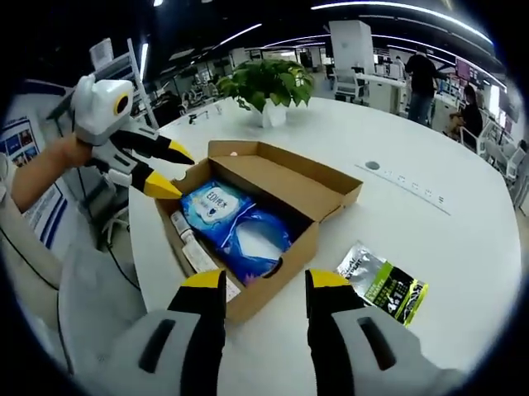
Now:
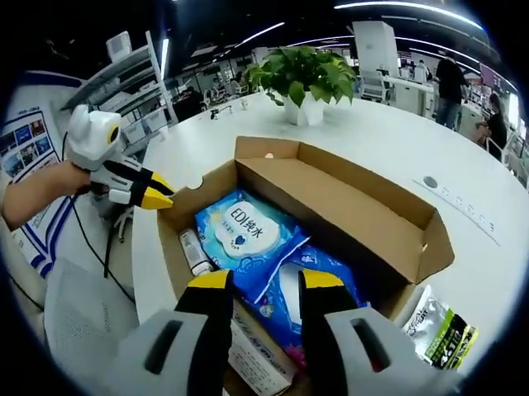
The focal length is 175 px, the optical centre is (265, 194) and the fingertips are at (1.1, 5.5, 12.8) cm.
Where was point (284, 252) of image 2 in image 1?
[239, 213]
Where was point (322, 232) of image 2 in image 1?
[266, 201]
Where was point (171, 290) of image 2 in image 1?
[169, 250]
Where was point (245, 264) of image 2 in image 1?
[216, 226]
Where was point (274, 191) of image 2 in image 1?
[236, 178]
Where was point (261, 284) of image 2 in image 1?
[225, 235]
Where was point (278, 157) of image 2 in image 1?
[241, 154]
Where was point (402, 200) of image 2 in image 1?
[332, 177]
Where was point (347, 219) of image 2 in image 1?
[286, 192]
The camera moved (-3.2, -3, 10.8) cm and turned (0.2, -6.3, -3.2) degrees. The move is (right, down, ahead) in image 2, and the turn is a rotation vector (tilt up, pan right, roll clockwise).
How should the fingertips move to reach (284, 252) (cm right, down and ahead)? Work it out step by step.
Match in image 1: (239, 213)
Lens distortion: small
Without the rotation = (239, 213) rotated by (-0.2, 6.3, 3.2) degrees = (257, 212)
Disparity in y = 212 - 252 = -40 px
Pixels from centre = 212 - 194 = 18 px
Depth = (focal length × move down - pixels from centre × move ahead) / disparity = (175 × (-3) - 18 × 10.8) / (-40) = (-525 - 194.4) / (-40) = -719.4 / (-40) = 18.0 cm
Right of the camera ≈ 2.1 cm
Down from the camera ≈ 6.3 cm
Offset = (right, down, depth) - fingertips = (2.1, 6.3, 18.0) - (1.1, 5.5, 12.8) = (1.0, 0.8, 5.2) cm
Would the fingertips close on that exact spot? no
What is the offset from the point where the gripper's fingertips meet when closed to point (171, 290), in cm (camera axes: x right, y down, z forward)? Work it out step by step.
Match in image 1: (169, 250)
Lens distortion: too large to triangulate
Depth by eye ≈ 21.2 cm
Right of the camera ≈ -14.5 cm
Down from the camera ≈ 14.9 cm
Offset = (right, down, depth) - fingertips = (-14.5, 14.9, 21.2) - (1.1, 5.5, 12.8) = (-15.6, 9.4, 8.4) cm
Would the fingertips close on that exact spot? no
